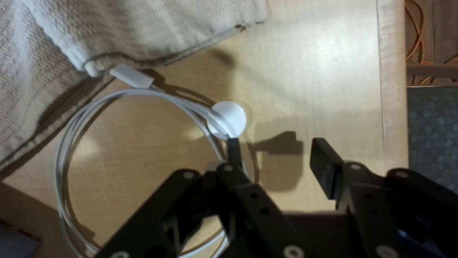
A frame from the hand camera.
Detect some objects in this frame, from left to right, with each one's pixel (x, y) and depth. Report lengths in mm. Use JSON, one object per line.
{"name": "beige towel", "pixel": [55, 55], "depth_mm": 159}
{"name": "white charging cable", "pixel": [142, 82], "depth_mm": 174}
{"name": "orange cable", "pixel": [419, 29], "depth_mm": 967}

